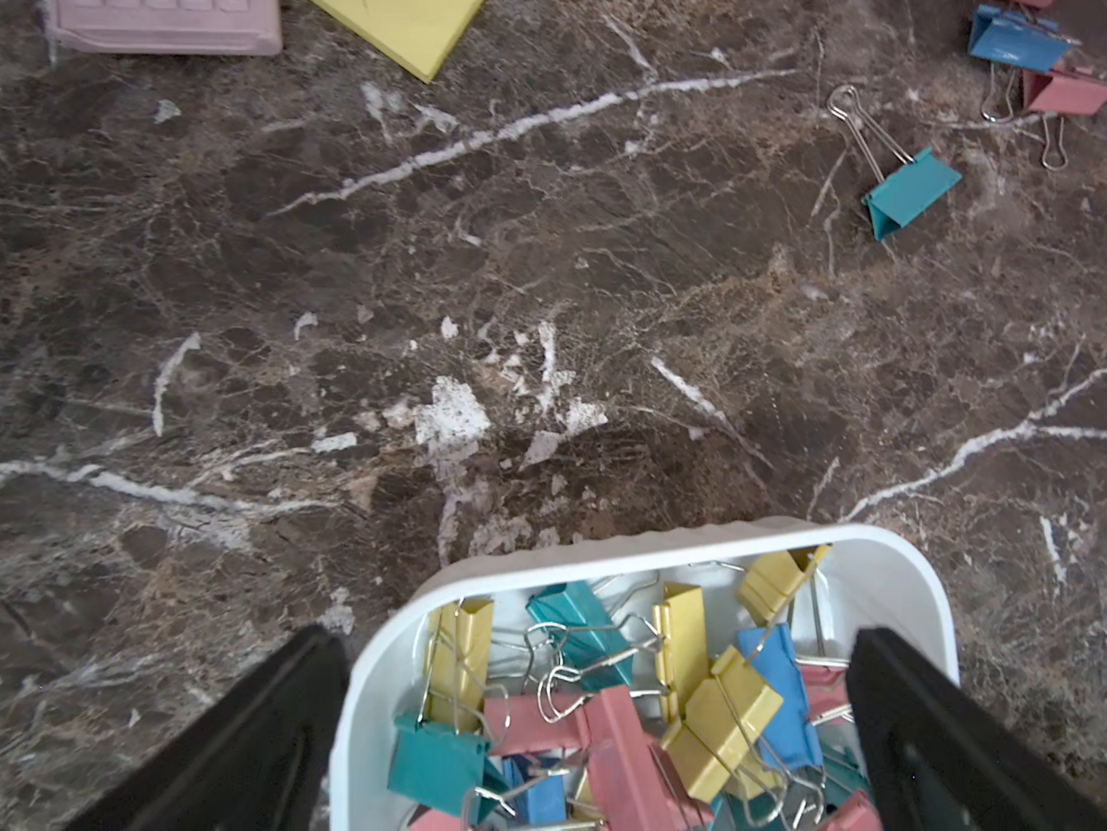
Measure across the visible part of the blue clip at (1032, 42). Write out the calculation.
Physical span ≈ 5.4 cm
Opposite edges: (971, 28), (1066, 51)
Span in pixels = √((1066 − 971)² + (51 − 28)²) = 98 px
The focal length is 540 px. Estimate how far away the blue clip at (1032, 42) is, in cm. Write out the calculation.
Distance = focal length × physical span / span in pixels = 540 × 5.4 / 98 = 29.8 cm
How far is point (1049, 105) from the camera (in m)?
0.328
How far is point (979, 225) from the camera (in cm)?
32.2
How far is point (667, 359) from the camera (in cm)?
27.4
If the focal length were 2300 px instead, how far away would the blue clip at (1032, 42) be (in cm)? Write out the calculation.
Distance = focal length × physical span / span in pixels = 2300 × 5.4 / 98 = 126.7 cm
